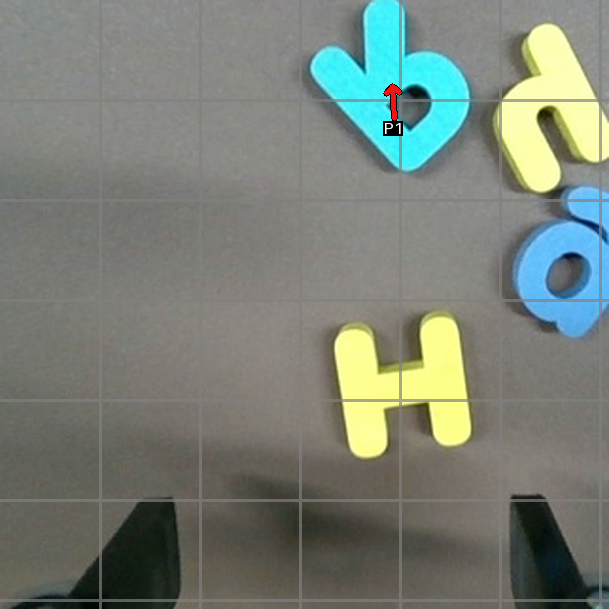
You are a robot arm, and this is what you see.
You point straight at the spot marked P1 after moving 1.1 centimetres right and 9.6 centimetres up.
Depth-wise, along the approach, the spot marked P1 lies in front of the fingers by 1.2 centimetres.
